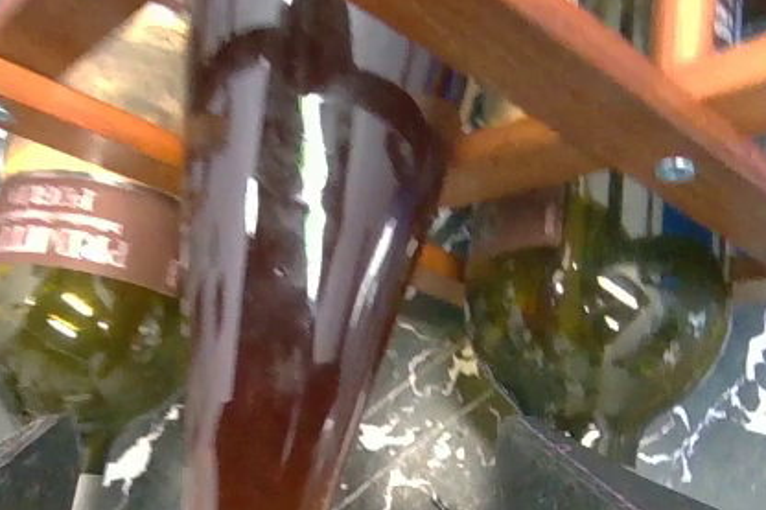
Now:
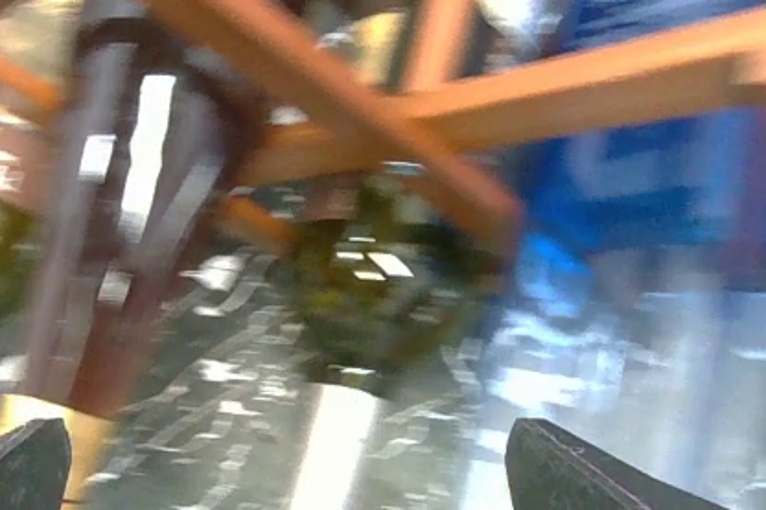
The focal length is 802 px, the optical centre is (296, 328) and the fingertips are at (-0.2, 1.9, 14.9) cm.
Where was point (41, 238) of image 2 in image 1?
[174, 320]
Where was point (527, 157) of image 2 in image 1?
out of view
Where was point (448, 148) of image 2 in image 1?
[735, 130]
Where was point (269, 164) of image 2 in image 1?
[457, 188]
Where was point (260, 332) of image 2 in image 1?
[416, 383]
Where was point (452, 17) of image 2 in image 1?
out of view
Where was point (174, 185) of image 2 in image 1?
[348, 232]
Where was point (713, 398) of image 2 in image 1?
out of view
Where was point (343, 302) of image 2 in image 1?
[558, 348]
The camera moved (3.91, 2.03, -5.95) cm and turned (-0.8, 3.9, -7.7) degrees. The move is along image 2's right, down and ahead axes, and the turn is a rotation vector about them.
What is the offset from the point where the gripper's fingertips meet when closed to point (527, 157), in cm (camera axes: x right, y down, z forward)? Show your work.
In image 1: out of view, so can't triangulate
Estimated depth ≈ 24.3 cm
Right of the camera = (x − centre x) × depth / focal length = (527 − 296) × 24.3 / 802 = 7.0 cm
Down from the camera = (y − centre y) × depth / focal length = (157 − 328) × 24.3 / 802 = -5.2 cm
From the fingertips = (right, down, depth) − fingertips = (7.0, -5.2, 24.3) − (-0.2, 1.9, 14.9) = (7.2, -7.1, 9.4) cm
Would the fingertips close on that exact spot? no
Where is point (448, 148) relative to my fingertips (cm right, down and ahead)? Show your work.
In image 1: (735, 130)
Lens distortion: small
Without the rotation = (735, 130) rotated by (0.8, -3.9, 7.7) degrees = (690, 180)
Parallax in x = 690 − 448 = 242 px
Pixels from centre = 690 − 296 = 394 px
Depth = (focal length × move right − pixels from centre × move ahead) / parallax = (802 × 3.91 − 394 × (-5.95)) / 242 = (3135.82 − (-2344.3)) / 242 = 5480.12 / 242 = 22.6 cm
Right of the camera = (x − centre x) × depth / focal length = (448 − 296) × 22.6 / 802 = 4.3 cm
Down from the camera = (y − centre y) × depth / focal length = (148 − 328) × 22.6 / 802 = -5.1 cm
From the fingertips = (right, down, depth) − fingertips = (4.3, -5.1, 22.6) − (-0.2, 1.9, 14.9) = (4.5, -7.0, 7.7) cm
Would the fingertips close on that exact spot? no
